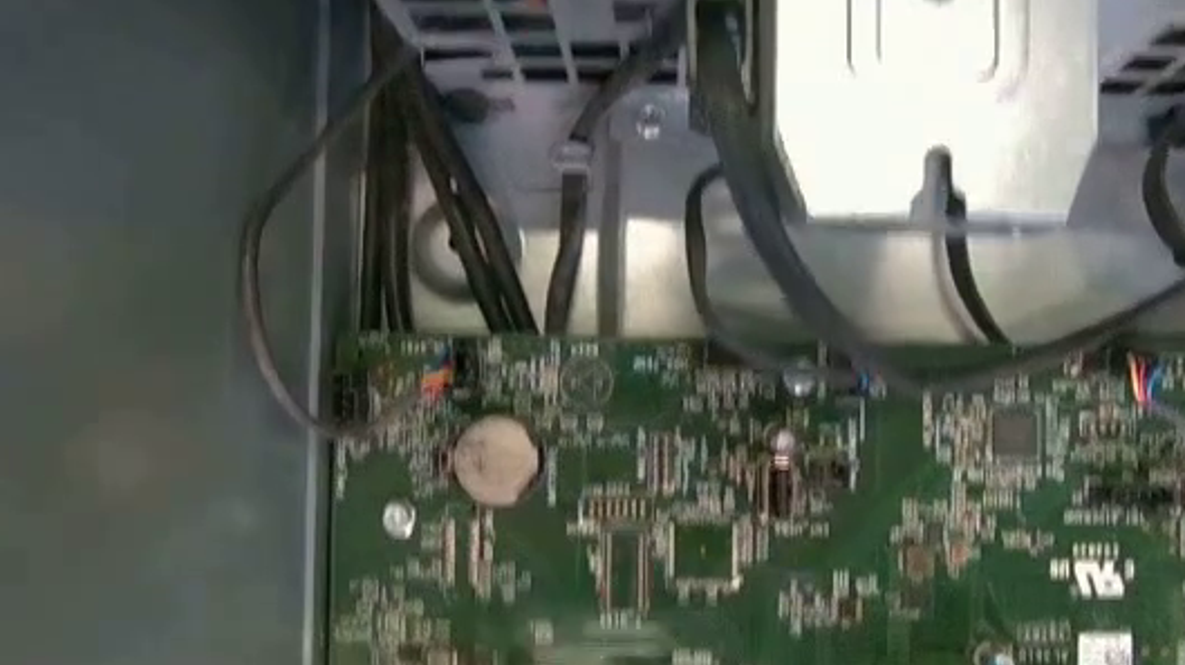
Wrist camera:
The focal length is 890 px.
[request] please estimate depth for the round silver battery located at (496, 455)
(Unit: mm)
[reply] approximately 205 millimetres
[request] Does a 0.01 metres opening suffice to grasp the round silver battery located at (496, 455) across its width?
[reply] no
